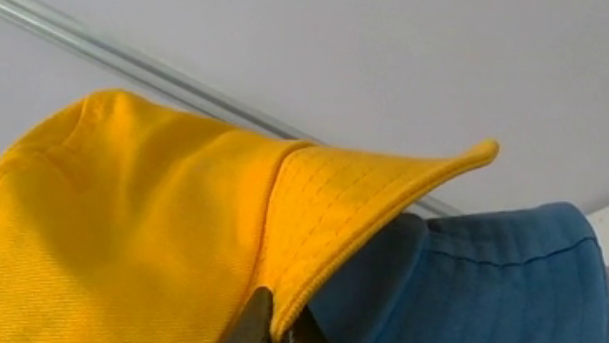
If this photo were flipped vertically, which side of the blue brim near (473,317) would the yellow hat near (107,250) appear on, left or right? left
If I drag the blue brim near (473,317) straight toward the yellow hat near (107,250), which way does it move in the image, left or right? left
